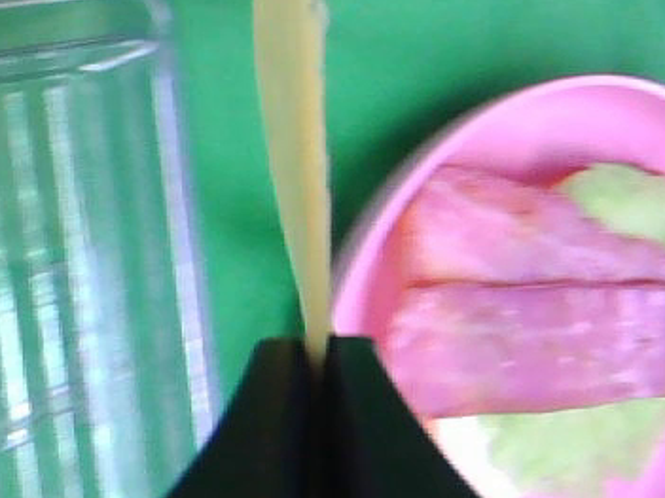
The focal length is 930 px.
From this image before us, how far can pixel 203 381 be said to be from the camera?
28.8cm

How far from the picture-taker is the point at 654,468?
38.9 cm

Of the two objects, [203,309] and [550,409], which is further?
[550,409]

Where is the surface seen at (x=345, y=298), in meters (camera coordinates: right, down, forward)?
(0.004, 0.014, 0.275)

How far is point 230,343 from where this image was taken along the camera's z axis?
29.1 centimetres

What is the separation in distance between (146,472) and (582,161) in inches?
7.32

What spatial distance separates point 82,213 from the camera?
0.26m

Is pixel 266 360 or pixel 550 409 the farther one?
pixel 550 409

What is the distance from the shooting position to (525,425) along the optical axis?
32.4cm

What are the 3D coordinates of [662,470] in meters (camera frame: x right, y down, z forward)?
(0.131, 0.087, 0.389)

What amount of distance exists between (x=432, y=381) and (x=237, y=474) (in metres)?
0.22

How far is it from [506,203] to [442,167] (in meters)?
0.03

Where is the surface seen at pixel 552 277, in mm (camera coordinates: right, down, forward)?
(73, 9, 314)

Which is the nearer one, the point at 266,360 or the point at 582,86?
the point at 266,360

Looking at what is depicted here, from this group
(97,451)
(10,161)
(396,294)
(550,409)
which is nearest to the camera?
(10,161)

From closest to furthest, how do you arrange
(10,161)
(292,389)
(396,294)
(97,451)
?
(292,389) → (10,161) → (97,451) → (396,294)

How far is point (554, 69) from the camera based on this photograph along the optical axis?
13.50 inches

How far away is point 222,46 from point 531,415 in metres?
0.16

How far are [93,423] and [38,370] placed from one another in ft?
0.08

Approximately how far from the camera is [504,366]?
310mm

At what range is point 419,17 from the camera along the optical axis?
1.015 feet

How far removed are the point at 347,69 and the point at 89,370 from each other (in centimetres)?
12.2

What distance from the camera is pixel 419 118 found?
1.034 feet
